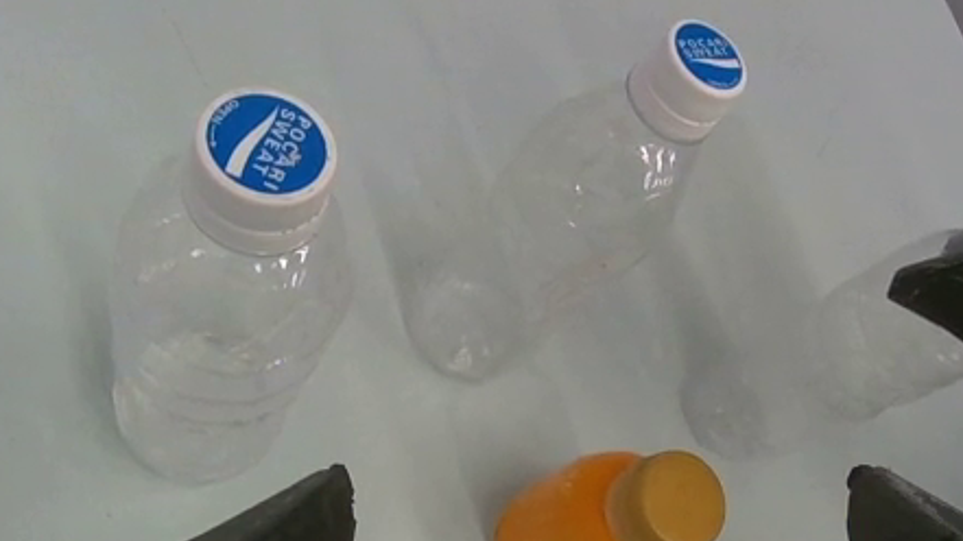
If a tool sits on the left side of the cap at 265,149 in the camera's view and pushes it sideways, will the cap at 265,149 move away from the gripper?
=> No.
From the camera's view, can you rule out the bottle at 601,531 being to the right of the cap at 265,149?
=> No.
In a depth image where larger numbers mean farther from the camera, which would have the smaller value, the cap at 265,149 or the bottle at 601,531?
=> The cap.
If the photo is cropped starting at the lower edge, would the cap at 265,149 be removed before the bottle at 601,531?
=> No.
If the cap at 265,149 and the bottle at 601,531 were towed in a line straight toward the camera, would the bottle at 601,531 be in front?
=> No.
